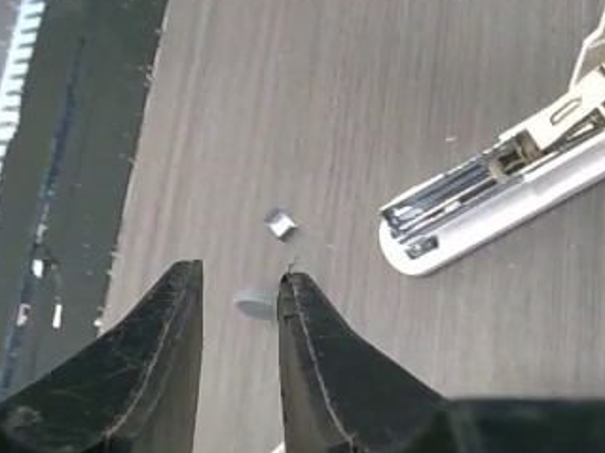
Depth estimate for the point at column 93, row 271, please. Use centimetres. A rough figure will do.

39 cm

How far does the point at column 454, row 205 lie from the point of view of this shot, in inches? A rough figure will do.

12 in

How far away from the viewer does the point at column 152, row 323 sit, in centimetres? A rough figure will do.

11 cm

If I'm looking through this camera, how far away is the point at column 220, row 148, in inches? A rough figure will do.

15 in

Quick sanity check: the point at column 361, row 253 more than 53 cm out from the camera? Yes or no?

no

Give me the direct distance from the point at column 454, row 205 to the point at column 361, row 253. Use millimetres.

48 mm

